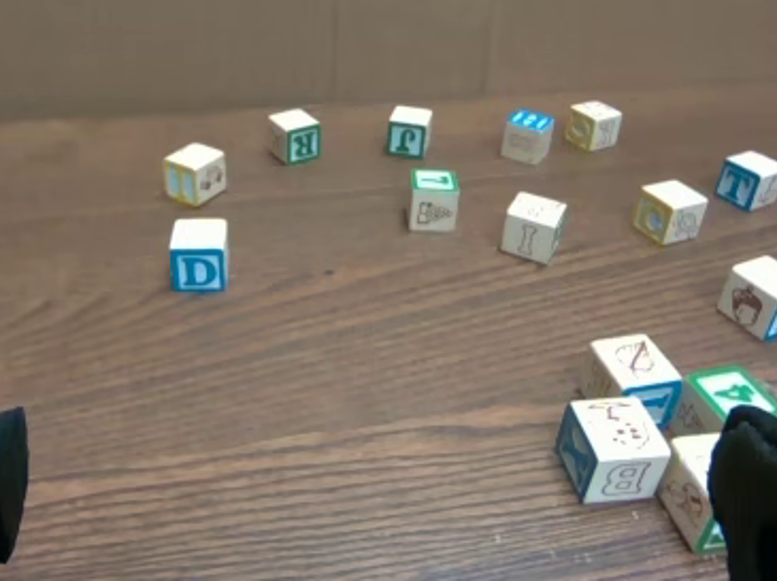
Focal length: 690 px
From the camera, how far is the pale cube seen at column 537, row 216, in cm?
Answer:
It's 41.8 cm away.
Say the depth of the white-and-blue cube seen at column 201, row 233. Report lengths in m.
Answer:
Approximately 0.387 m.
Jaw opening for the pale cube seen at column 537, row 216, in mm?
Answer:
I'd estimate 34 mm.
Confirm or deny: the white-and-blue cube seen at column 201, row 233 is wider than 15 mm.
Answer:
Yes
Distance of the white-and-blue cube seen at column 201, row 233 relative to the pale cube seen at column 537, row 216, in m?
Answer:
About 0.199 m, straight-line.
